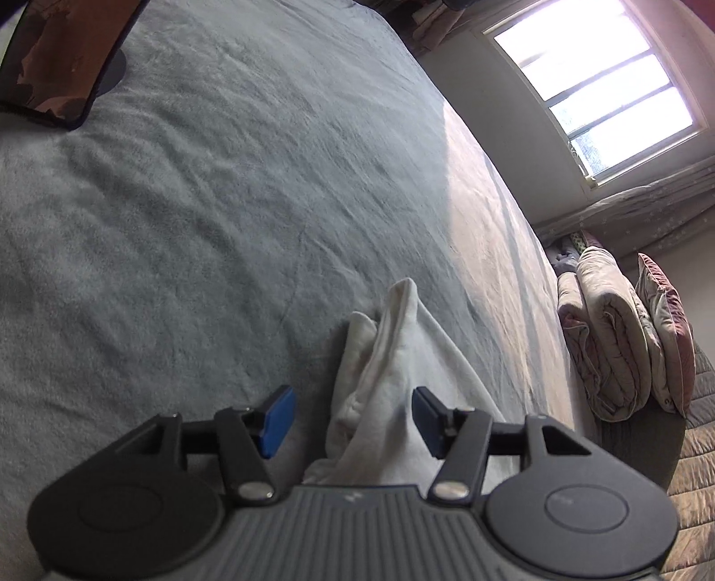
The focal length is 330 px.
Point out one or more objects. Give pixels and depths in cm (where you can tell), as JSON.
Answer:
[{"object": "bright window", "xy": [595, 84]}, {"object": "brown dark-edged cushion", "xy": [57, 58]}, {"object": "white garment", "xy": [393, 358]}, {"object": "grey-blue bed cover", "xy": [201, 201], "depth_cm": 15.4}]

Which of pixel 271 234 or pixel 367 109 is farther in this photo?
pixel 367 109

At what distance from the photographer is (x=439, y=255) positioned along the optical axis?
1.151ft

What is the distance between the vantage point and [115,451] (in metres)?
0.065

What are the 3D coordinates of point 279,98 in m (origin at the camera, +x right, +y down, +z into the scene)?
(-0.065, -0.190, 0.245)

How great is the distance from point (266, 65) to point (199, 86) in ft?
0.377

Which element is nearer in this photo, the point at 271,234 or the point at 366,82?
the point at 271,234

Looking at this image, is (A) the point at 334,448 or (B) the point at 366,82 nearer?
(A) the point at 334,448

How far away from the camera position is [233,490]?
0.206ft

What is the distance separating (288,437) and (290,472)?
0.055 feet

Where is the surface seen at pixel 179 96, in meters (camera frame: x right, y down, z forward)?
(-0.115, -0.144, 0.164)

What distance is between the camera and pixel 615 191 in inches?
66.93

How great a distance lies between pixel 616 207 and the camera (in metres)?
1.624

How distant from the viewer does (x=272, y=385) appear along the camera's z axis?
148 millimetres

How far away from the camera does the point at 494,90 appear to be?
1797 mm

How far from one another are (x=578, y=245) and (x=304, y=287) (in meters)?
2.162

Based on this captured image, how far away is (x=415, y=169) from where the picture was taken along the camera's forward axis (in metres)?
0.412

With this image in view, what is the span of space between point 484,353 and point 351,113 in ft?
1.034
